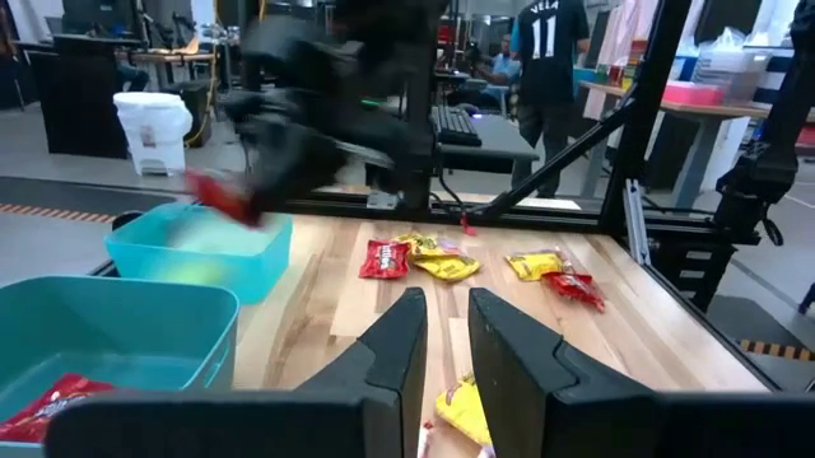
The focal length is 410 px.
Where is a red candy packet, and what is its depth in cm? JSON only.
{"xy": [386, 260], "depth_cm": 56.7}
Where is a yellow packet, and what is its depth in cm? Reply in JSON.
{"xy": [532, 265], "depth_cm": 59.8}
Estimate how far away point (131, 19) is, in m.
3.650
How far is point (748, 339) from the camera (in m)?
1.909
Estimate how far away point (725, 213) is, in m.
0.766
